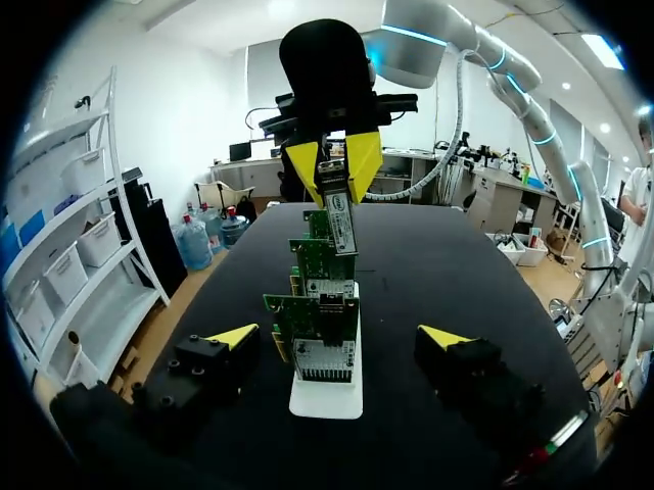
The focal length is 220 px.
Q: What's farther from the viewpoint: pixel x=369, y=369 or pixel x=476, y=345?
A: pixel x=369, y=369
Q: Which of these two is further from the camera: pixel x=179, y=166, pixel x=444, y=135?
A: pixel x=444, y=135
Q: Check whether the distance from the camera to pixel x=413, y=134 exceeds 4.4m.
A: No
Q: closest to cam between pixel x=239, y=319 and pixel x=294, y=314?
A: pixel x=294, y=314
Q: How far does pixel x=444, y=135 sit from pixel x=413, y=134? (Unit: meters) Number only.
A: 0.469
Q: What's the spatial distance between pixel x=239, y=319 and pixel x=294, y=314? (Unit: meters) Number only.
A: 0.205
